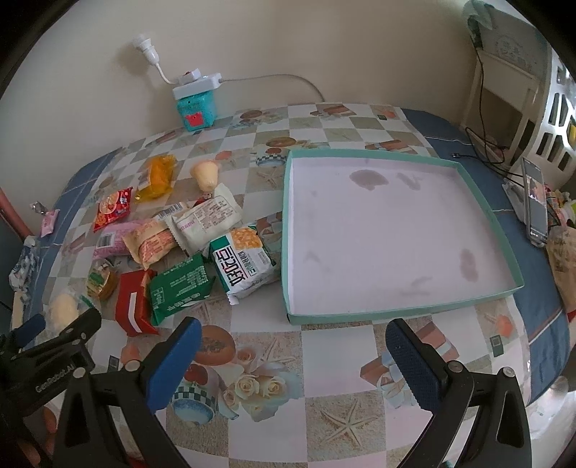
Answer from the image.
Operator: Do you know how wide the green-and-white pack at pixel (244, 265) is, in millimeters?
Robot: 51 millimeters
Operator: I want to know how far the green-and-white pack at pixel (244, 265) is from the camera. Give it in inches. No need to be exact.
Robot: 8 inches
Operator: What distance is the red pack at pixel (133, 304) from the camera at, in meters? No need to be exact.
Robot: 0.18 meters
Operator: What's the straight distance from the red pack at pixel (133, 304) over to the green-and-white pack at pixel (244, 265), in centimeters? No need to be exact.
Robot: 13 centimeters
